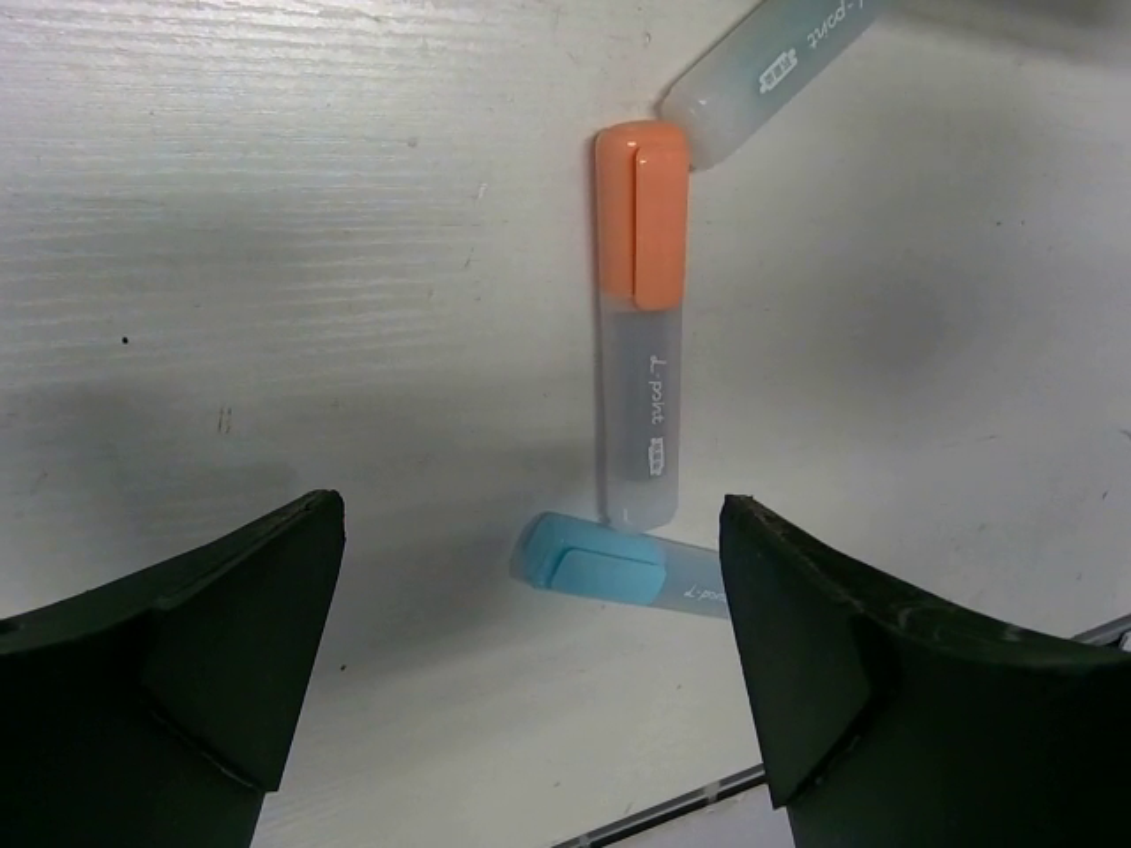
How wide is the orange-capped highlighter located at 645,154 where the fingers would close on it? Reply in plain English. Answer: For the orange-capped highlighter located at 645,154, the width is 2.2 centimetres.
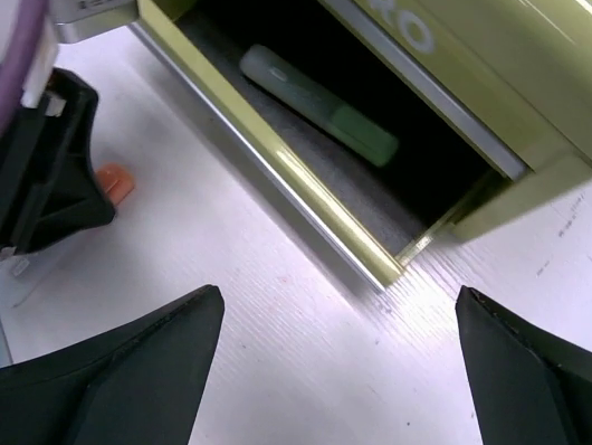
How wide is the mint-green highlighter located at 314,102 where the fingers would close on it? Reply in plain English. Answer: For the mint-green highlighter located at 314,102, the width is 2.3 centimetres.
